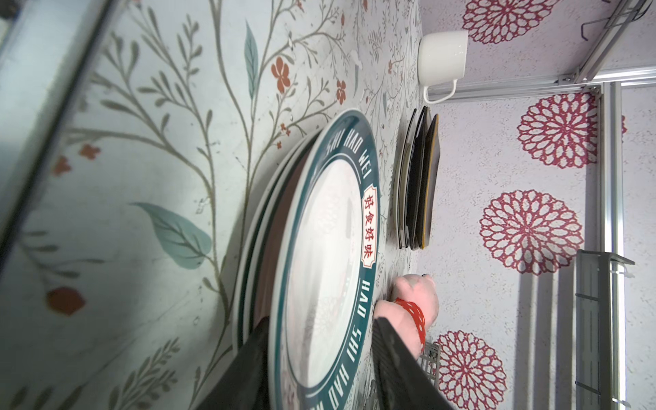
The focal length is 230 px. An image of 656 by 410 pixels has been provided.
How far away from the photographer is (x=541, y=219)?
0.595 metres

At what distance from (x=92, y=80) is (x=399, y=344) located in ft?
0.384

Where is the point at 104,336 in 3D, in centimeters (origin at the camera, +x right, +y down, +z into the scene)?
(-6.7, 3.9, 6.9)

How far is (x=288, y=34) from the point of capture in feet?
0.426

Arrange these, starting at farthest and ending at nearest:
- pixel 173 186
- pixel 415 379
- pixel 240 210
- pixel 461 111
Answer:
pixel 461 111 → pixel 240 210 → pixel 173 186 → pixel 415 379

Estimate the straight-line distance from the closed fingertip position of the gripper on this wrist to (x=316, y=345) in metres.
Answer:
0.077

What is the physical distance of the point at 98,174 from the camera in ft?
0.214

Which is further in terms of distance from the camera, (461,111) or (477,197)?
(461,111)

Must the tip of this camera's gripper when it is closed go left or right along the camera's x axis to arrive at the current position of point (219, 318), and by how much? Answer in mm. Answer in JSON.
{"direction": "left", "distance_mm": 48}

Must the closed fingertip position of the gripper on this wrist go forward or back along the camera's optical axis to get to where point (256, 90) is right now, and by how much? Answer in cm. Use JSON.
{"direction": "forward", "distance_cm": 1.9}

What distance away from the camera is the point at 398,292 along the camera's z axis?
1.307 ft

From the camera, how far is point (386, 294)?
1.395 ft

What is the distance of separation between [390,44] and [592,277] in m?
0.572

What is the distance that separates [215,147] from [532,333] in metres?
0.784

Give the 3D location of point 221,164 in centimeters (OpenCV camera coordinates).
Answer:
(-4.5, -1.4, 10.0)

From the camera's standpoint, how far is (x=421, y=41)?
0.484 m

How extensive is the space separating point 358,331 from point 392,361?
0.481 ft

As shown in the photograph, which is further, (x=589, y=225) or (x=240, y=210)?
(x=589, y=225)

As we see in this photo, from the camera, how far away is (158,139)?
0.255 feet

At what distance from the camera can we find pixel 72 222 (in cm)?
6.2

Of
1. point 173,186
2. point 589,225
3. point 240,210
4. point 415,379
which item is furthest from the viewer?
point 589,225

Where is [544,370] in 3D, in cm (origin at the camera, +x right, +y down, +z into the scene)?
(50.7, 37.3, 53.1)

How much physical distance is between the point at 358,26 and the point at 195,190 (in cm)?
20.7

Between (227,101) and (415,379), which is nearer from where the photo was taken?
(415,379)

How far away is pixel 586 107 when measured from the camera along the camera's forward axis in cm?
60.4

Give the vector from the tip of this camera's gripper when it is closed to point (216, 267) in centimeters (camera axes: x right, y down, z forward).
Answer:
(-4.7, -2.2, 0.7)

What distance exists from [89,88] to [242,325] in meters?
0.083
